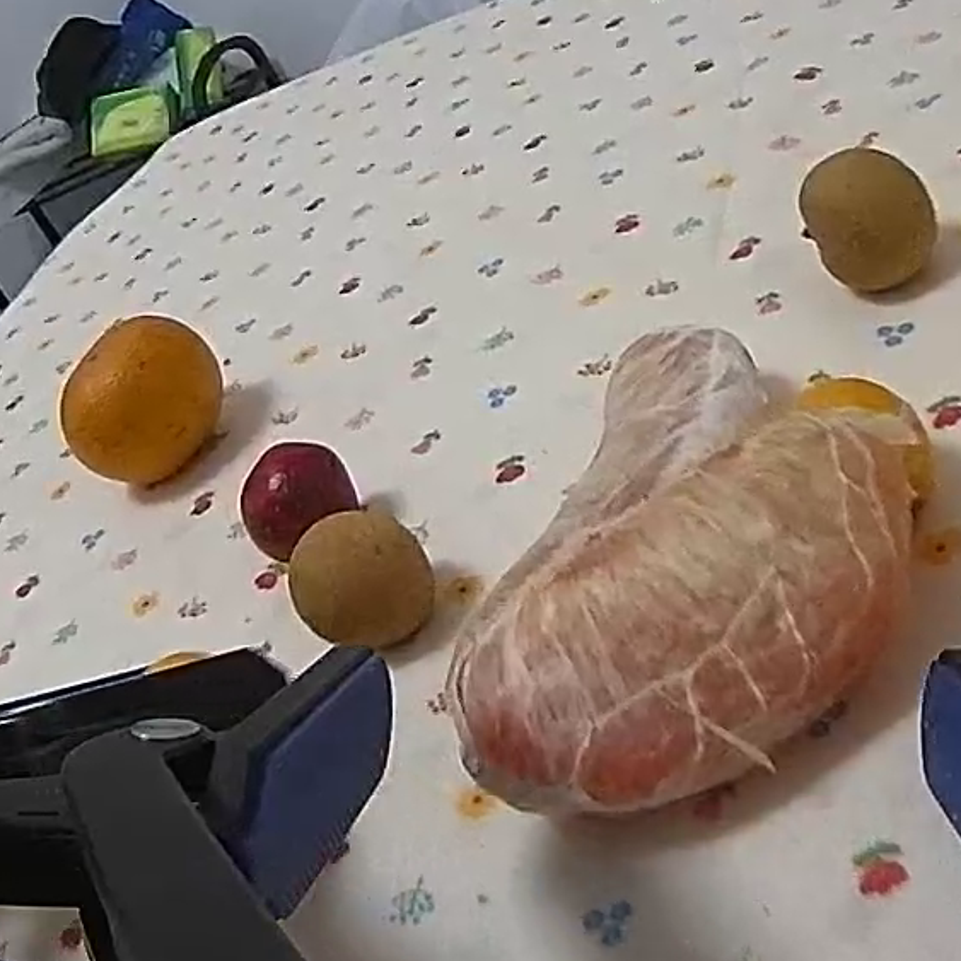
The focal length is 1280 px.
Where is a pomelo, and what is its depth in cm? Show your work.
Location: (695, 606)
Edge pixels: (567, 814), (811, 401)
Size in the image = √((811 − 567)² + (814 − 401)²) = 480 px
Physical size ≈ 6.7 cm
Distance from the camera = focal length × physical size ÷ size in the image = 1280 × 6.7 ÷ 480 = 17.9 cm
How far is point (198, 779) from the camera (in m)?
0.095
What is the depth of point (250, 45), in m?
1.851
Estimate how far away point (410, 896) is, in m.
0.175
